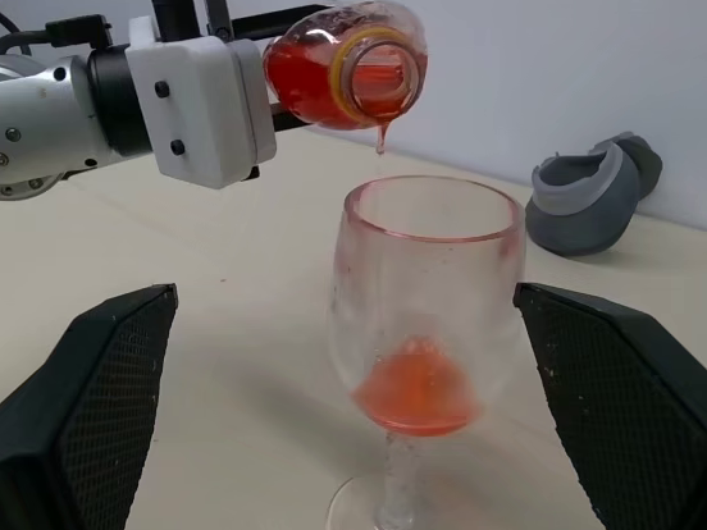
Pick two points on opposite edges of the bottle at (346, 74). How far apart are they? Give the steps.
Physical size ≈ 4.7 cm
Edges: (341, 7), (351, 130)
Size in the image = √((351 − 341)² + (130 − 7)²) = 123 px
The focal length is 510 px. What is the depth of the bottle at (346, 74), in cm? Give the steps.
Distance from the camera = focal length × physical size ÷ size in the image = 510 × 4.7 ÷ 123 = 19.5 cm
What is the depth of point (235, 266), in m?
0.467
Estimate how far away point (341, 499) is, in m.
0.258
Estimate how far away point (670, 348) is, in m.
0.069
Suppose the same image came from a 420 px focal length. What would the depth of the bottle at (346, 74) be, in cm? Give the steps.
Distance from the camera = focal length × physical size ÷ size in the image = 420 × 4.7 ÷ 123 = 16.0 cm
